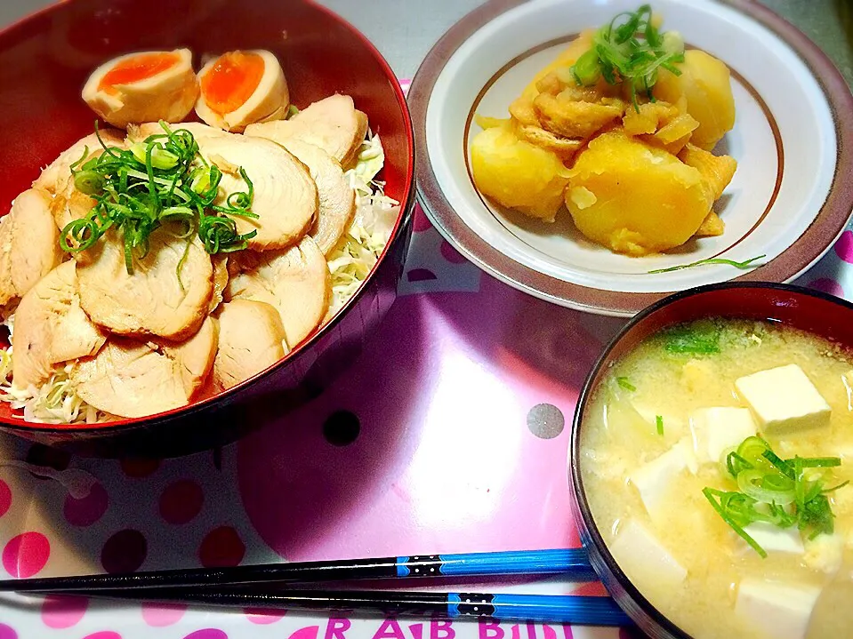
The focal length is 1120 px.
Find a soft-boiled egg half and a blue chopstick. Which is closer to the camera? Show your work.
Soft-boiled egg half: pixel (143, 87), depth ≈ 40.0 cm
Blue chopstick: pixel (397, 603), depth ≈ 34.7 cm
Depths: 34.7 < 40.0
Answer: blue chopstick
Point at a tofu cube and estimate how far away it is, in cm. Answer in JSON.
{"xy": [784, 400], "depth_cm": 32.6}
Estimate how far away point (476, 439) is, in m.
0.382
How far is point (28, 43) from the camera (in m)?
0.396
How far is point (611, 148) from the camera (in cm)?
38.5
